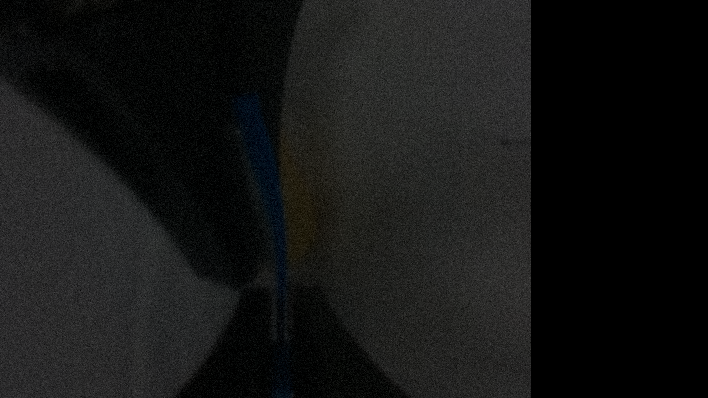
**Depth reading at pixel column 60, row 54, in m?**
Approx. 0.090m.

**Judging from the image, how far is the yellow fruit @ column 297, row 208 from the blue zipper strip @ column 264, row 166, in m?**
Approx. 0.172m.

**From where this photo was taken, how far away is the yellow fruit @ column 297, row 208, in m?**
Approx. 0.283m.

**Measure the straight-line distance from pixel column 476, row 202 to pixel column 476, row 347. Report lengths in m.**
Approx. 0.062m.

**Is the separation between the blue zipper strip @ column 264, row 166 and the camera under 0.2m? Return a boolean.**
True

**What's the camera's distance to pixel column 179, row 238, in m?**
Approx. 0.133m.

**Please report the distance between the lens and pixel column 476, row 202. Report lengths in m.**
Approx. 0.216m.

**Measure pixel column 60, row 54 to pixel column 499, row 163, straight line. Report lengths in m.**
Approx. 0.177m.

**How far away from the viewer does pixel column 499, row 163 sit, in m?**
Approx. 0.208m.

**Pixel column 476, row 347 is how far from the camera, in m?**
Approx. 0.217m.

